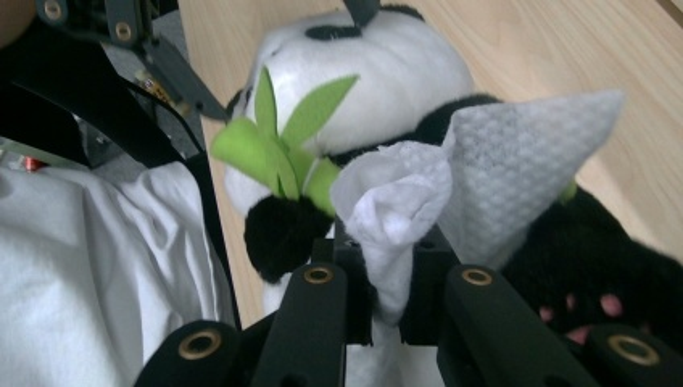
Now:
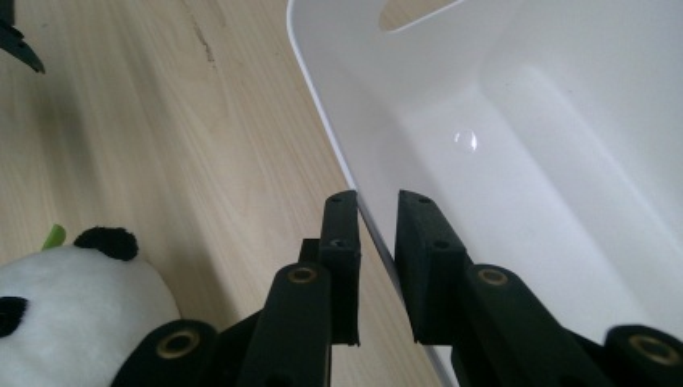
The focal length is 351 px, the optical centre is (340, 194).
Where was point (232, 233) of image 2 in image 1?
[484, 63]
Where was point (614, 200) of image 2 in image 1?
out of view
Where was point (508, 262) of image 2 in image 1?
out of view
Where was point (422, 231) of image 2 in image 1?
on the gripper
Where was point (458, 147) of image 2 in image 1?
out of view
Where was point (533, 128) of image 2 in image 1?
out of view
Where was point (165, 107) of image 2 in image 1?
out of view
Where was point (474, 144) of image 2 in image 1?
out of view
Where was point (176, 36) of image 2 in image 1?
out of view
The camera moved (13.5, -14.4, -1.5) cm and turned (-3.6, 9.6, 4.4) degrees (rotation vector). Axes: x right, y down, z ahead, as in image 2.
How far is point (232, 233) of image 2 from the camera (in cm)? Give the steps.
Match in image 1: (484, 63)
Lens distortion: small
With the camera's turn undone = (484, 63) rotated by (3.6, -9.6, -4.4) degrees = (411, 36)
Parallax in y = 36 - 233 = -197 px
Pixels from centre = 36 - 194 = -158 px
Depth = (focal length * move down - pixels from centre * move ahead) / parallax = (351 * (-14.4) - (-158) * (-1.5)) / (-197) = (-5054.4 - 237) / (-197) = -5291.4 / (-197) = 26.9 cm
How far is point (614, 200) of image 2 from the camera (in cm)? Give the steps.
Match in image 1: out of view, so can't triangulate
Estimated depth ~ 22.2 cm
